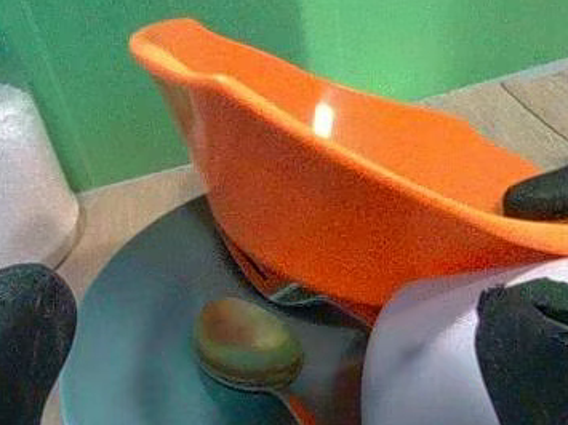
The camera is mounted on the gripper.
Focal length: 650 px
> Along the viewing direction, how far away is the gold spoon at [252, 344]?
0.234 m
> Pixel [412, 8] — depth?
0.422 m
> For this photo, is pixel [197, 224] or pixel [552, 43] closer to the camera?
pixel [197, 224]
